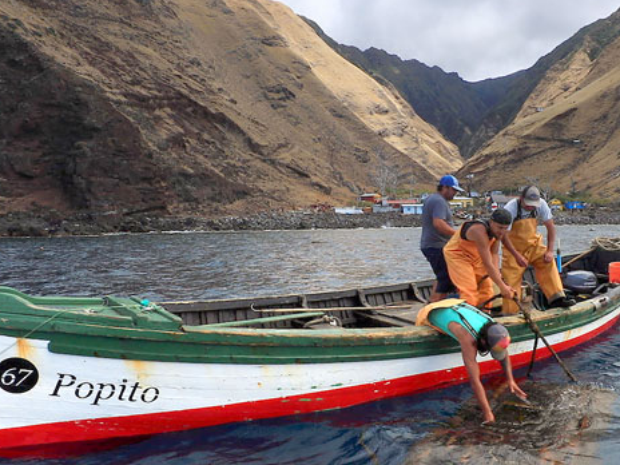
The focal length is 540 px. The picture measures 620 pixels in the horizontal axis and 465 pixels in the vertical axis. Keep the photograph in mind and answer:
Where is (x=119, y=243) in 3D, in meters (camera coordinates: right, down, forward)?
(-15.31, 0.99, 47.13)

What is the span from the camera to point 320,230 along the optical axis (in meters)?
70.6

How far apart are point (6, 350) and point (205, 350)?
1837mm

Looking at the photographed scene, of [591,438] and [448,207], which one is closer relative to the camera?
[591,438]

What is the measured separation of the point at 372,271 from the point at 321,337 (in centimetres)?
1857

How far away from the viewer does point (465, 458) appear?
5663mm

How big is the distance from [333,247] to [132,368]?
35718 millimetres

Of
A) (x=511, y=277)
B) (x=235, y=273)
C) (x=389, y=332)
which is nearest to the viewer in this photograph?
(x=389, y=332)

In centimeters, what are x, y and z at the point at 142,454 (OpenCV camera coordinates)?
(-183, 251, 634)

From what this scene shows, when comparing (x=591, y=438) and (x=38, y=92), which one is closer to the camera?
(x=591, y=438)

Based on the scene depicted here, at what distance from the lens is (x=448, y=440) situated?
246 inches

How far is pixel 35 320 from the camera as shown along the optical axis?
5.66 meters

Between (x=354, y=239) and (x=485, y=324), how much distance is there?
145ft

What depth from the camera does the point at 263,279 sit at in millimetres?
22851

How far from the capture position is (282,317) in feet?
24.8

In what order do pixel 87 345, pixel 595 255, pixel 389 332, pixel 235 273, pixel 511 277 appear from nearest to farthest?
pixel 87 345, pixel 389 332, pixel 511 277, pixel 595 255, pixel 235 273

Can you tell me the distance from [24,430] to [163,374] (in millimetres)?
1514

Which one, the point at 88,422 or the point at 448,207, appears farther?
the point at 448,207

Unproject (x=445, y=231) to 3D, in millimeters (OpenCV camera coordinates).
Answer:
(2255, -7, 8563)

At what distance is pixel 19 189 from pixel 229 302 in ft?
222

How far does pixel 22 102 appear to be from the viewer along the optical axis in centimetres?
7113

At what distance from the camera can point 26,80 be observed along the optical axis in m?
71.8

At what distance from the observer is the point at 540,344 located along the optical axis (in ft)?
28.6
